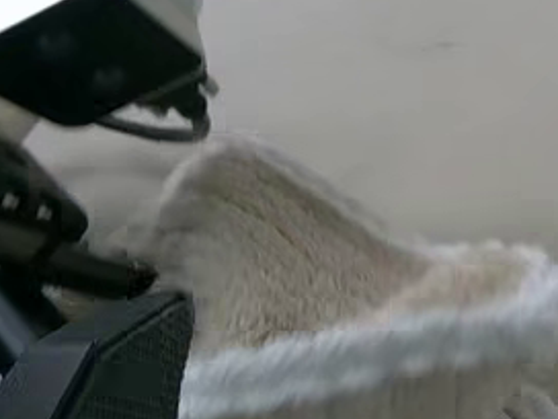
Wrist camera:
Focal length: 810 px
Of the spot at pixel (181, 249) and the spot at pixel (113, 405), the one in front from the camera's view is the spot at pixel (113, 405).
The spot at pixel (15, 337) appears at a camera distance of 15.9 centimetres.
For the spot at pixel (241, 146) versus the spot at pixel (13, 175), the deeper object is the spot at pixel (241, 146).
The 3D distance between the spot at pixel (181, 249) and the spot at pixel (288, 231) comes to 2.9 centimetres.
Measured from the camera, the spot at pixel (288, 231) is 22.4 centimetres away.
